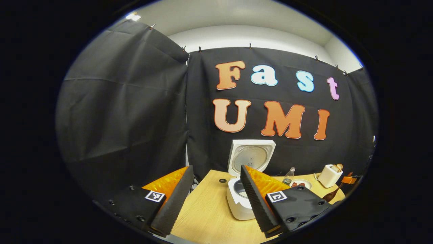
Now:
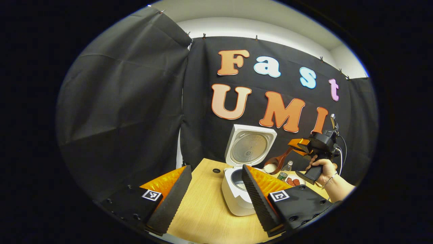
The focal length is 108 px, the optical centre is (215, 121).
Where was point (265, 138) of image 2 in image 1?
[264, 150]
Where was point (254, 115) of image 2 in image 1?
[255, 126]
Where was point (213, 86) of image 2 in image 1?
[214, 101]
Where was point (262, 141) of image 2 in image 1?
[261, 153]
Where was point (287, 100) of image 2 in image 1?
[287, 107]
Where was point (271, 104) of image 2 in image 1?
[271, 114]
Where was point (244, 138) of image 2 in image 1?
[243, 151]
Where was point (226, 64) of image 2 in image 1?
[224, 77]
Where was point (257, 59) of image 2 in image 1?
[253, 69]
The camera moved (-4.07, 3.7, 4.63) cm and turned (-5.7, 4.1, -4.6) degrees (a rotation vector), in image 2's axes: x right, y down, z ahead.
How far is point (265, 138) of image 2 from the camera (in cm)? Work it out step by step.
Match in image 1: (264, 150)
Lens distortion: too large to triangulate
Estimated depth: about 49.3 cm
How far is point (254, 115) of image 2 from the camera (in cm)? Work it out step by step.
Match in image 1: (255, 126)
Lens distortion: small
Without the rotation = (255, 126) rotated by (5.7, -4.1, 4.6) degrees = (246, 118)
Shift in x = 246 - 254 = -8 px, too small to triangulate
Estimated depth: about 81.3 cm
